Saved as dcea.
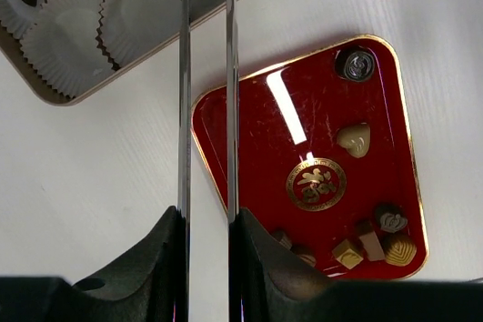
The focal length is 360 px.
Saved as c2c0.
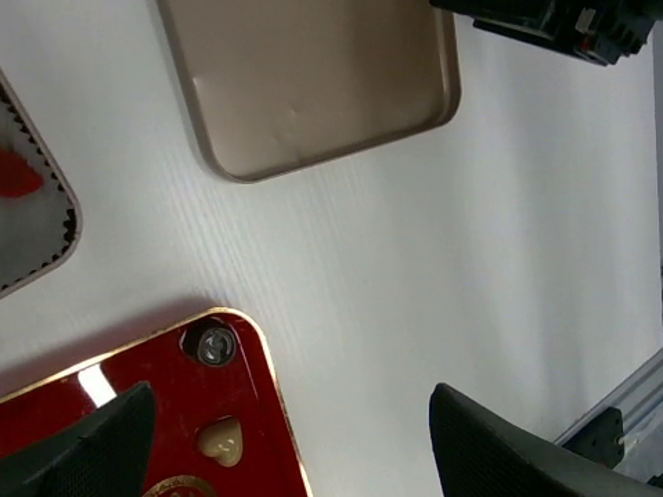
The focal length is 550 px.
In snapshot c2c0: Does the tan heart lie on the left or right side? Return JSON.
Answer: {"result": "left"}
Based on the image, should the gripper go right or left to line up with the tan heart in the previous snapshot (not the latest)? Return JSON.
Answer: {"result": "right"}
